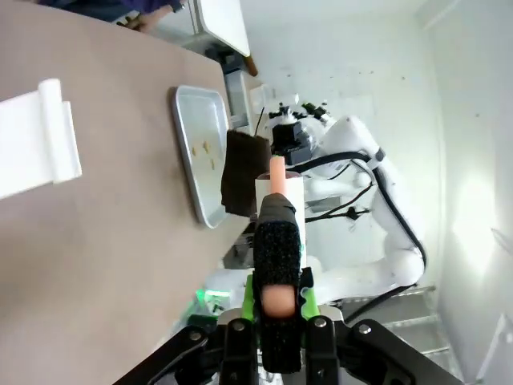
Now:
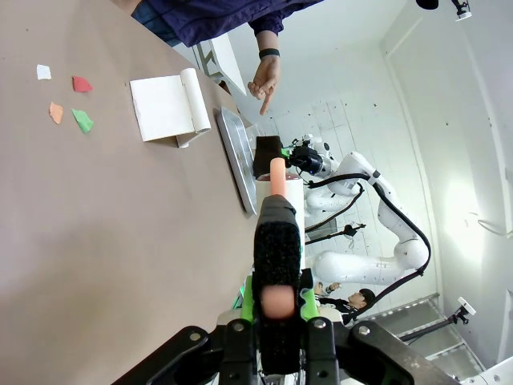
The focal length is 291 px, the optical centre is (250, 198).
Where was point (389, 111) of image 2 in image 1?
[417, 90]
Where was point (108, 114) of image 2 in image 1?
out of view
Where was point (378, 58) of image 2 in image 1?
[415, 32]
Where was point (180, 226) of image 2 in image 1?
[68, 301]
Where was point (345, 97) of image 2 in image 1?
[373, 66]
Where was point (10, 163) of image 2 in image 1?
out of view
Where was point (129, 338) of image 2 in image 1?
out of view
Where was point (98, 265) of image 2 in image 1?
out of view
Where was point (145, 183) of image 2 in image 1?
[2, 259]
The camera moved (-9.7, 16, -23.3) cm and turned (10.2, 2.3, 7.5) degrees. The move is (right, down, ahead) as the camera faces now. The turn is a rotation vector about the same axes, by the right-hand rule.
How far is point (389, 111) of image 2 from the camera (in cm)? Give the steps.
In image 1: (417, 90)
Lens distortion: too large to triangulate
Depth ≈ 388.5 cm
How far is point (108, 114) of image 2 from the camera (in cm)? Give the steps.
In image 1: out of view, so can't triangulate
Depth ≈ 36.2 cm
